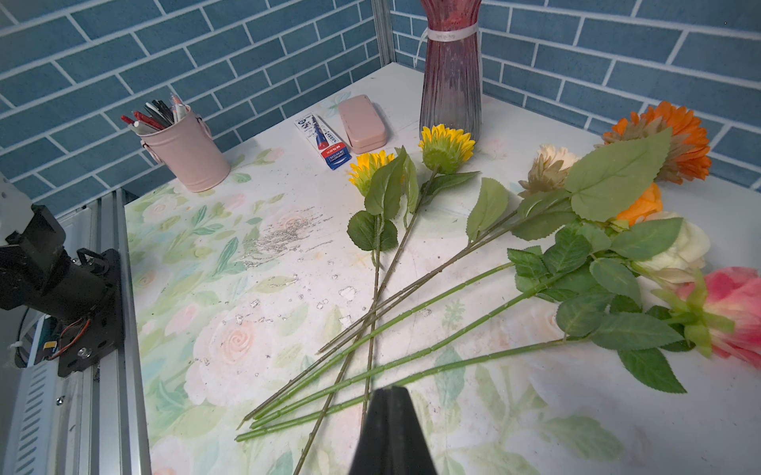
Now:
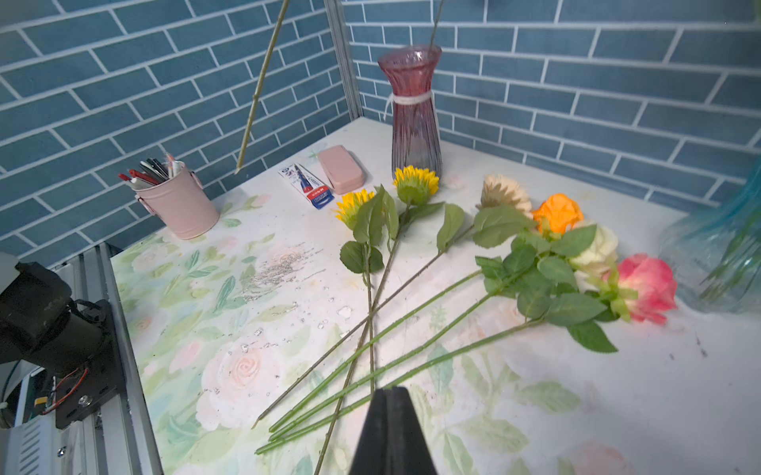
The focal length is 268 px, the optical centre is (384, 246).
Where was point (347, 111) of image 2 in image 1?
[378, 55]
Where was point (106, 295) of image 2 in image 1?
[117, 244]
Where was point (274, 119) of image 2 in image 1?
[294, 60]
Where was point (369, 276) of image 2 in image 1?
[379, 254]
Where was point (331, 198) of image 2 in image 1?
[347, 158]
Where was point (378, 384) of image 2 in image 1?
[375, 384]
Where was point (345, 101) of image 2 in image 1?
[375, 42]
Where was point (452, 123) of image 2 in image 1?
[500, 72]
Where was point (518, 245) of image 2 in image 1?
[565, 235]
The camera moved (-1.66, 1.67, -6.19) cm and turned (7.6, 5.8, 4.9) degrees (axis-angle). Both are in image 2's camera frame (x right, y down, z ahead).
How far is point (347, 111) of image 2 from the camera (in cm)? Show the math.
In image 1: (378, 55)
Lens distortion: small, but non-square pixels can throw off triangulation
Estimated depth: about 85.4 cm
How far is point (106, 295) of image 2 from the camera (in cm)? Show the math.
In image 1: (117, 244)
Lens distortion: small
Corrected for the turn = (117, 244) rotated by (-7.6, -5.8, -4.9) degrees = (55, 309)
Shift in x = 55 - 106 = -51 px
Pixels from centre = 55 - 384 = -329 px
Depth = (focal length * move right - pixels from centre * move ahead) / shift = (268 * (-1.66) - (-329) * (-6.19)) / (-51) = (-444.88 - 2036.51) / (-51) = -2481.39 / (-51) = 48.7 cm
